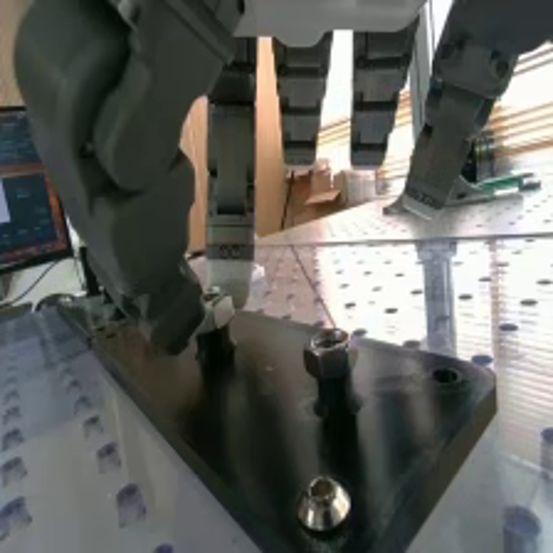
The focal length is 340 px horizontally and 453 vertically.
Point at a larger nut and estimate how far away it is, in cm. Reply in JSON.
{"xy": [327, 356], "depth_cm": 8.2}
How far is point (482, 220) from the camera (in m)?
0.309
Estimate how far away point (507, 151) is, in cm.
207.6
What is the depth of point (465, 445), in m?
0.075
